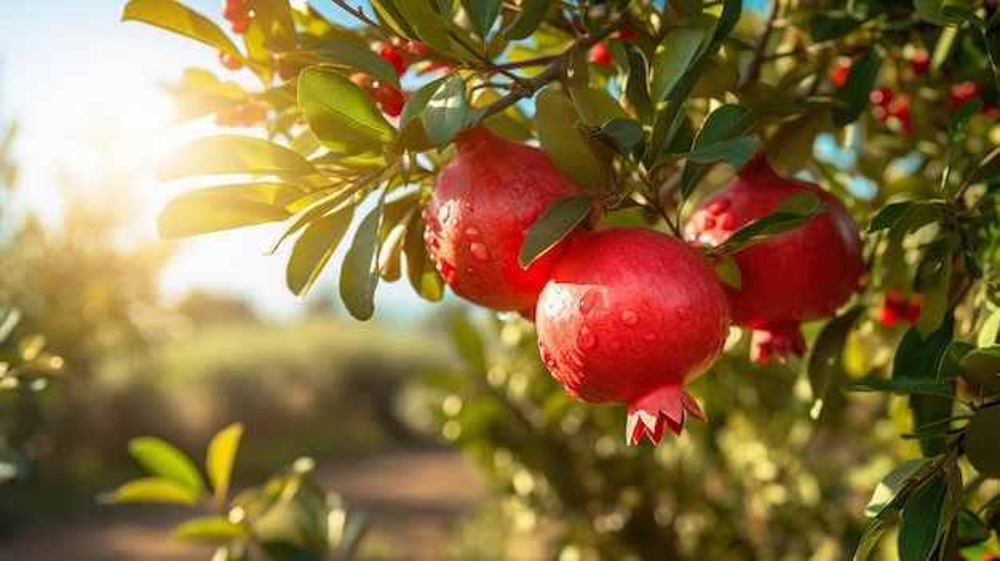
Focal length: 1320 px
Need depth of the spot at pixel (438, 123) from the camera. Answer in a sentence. The camera is 0.587 m from the spot at pixel (438, 123).
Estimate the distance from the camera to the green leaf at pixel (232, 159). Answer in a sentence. Its depth is about 0.642 m.
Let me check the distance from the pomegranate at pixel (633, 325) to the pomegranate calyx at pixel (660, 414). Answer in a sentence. I'd say 0.044 m.
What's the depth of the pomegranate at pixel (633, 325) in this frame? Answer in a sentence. Its depth is about 0.590 m.
